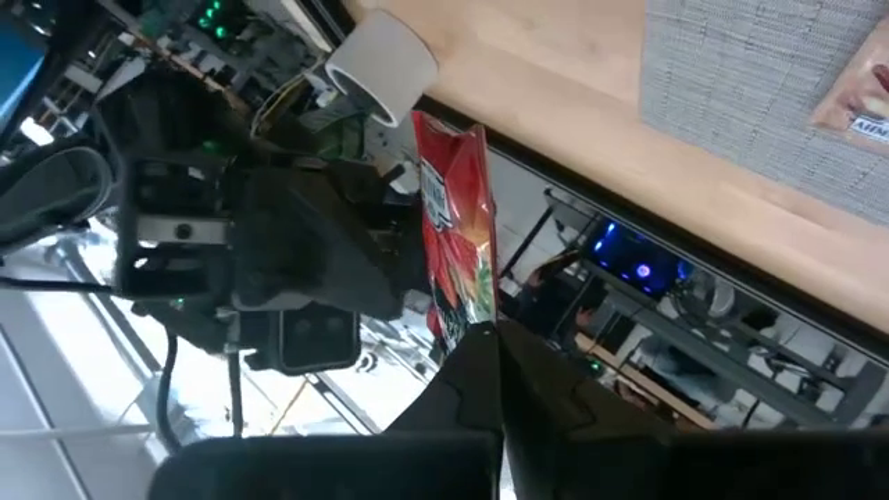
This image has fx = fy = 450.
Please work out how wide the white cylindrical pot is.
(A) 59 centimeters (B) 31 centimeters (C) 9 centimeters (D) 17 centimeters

(C)

